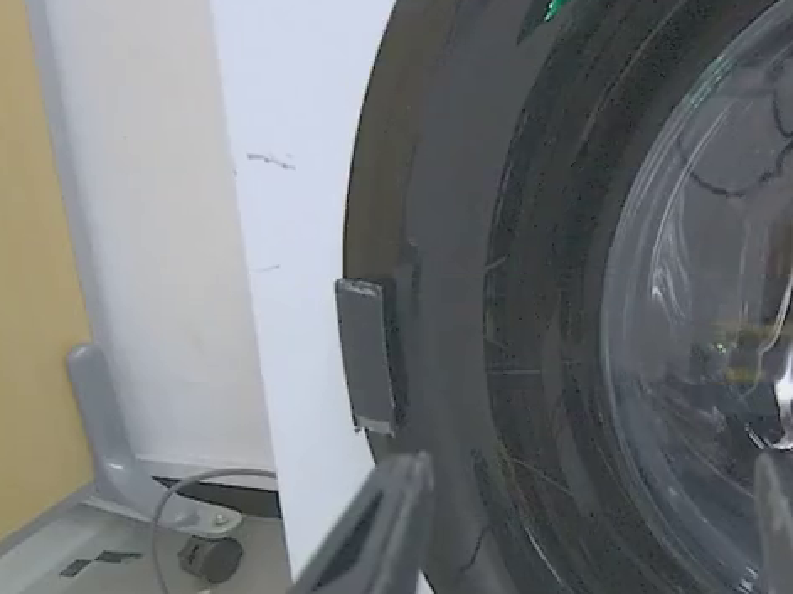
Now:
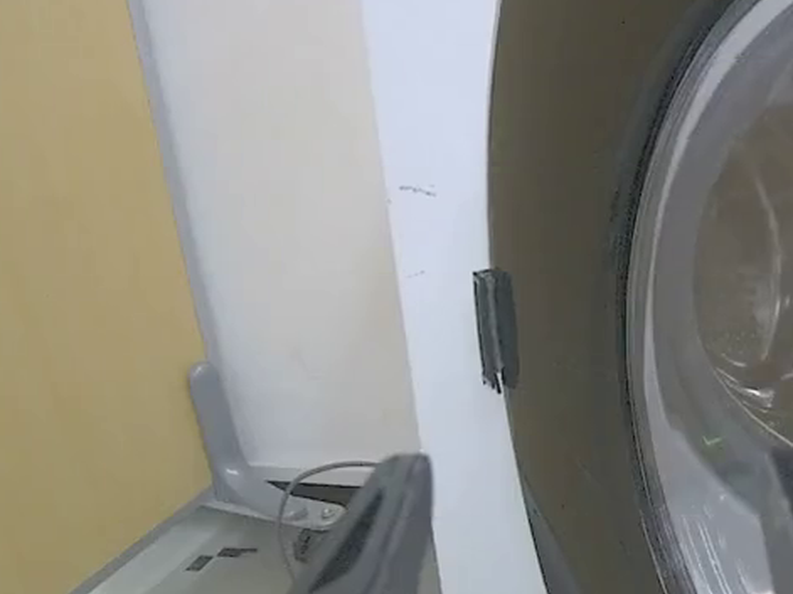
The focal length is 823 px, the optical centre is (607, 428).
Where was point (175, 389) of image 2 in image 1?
[53, 371]
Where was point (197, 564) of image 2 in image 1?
[72, 569]
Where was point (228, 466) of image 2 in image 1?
[112, 460]
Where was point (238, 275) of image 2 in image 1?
[132, 247]
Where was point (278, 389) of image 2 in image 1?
[175, 377]
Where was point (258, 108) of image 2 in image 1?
[160, 60]
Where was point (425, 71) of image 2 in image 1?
[281, 5]
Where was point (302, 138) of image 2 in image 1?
[209, 98]
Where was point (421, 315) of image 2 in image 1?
[275, 321]
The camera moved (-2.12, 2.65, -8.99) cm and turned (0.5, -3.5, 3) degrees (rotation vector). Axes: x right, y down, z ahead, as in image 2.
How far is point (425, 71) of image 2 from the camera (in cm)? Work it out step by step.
Same point in image 1: (281, 5)
Lens distortion: small
Corrected for the turn = (281, 5) rotated by (-0.5, 3.5, -3) degrees = (318, 39)
Parallax in x = 318 − 425 = -107 px
Pixels from centre = 318 − 607 = -289 px
Depth = (focal length × move right − pixels from centre × move ahead) / parallax = (823 × (-2.12) − (-289) × (-8.99)) / (-107) = (-1744.76 − 2598.11) / (-107) = -4342.87 / (-107) = 40.6 cm
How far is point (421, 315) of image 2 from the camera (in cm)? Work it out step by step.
Same point in image 1: (275, 321)
Lens distortion: small
Corrected for the turn = (275, 321) rotated by (-0.5, 3.5, -3) degrees = (328, 346)
Parallax in x = 328 − 421 = -93 px
Pixels from centre = 328 − 607 = -279 px
Depth = (focal length × move right − pixels from centre × move ahead) / parallax = (823 × (-2.12) − (-279) × (-8.99)) / (-93) = (-1744.76 − 2508.21) / (-93) = -4252.97 / (-93) = 45.7 cm
